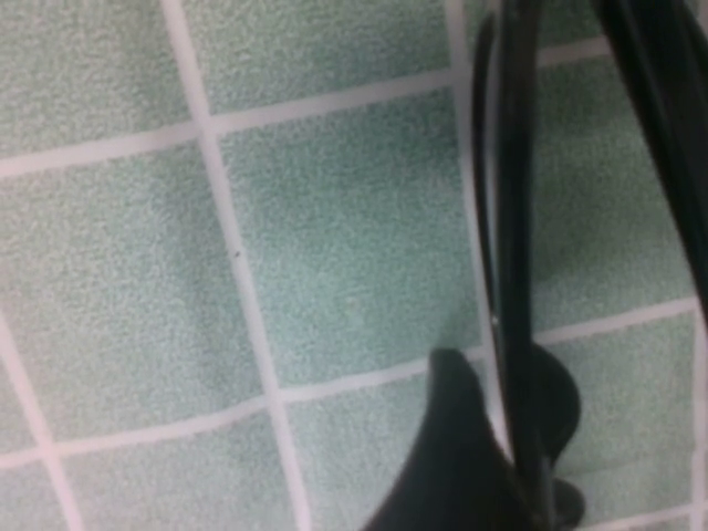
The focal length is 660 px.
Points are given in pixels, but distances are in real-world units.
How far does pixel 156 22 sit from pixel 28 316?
50mm

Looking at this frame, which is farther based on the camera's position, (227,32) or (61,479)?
(61,479)

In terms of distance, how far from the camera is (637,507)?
0.136m

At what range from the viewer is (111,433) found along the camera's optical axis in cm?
11.4

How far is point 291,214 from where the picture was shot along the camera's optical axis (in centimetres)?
10.6

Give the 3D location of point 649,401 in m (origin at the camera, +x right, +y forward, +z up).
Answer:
(0.058, 0.127, -0.024)

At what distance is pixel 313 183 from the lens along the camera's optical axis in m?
0.105

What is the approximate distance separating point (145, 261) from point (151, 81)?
2.7cm

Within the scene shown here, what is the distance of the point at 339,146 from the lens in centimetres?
10.3

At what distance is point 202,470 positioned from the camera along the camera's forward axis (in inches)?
4.69

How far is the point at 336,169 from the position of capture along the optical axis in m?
0.105

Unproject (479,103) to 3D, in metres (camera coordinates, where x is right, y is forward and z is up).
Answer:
(0.021, 0.104, 0.027)

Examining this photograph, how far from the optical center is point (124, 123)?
0.321ft

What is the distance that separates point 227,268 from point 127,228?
0.016m

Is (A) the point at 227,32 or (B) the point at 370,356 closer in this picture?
(A) the point at 227,32

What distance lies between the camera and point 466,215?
0.110 m

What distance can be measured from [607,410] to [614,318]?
1.9 cm

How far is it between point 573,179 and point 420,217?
0.026 metres

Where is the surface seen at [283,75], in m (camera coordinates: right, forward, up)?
(-0.009, 0.099, 0.029)

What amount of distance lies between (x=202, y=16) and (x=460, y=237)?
0.172ft
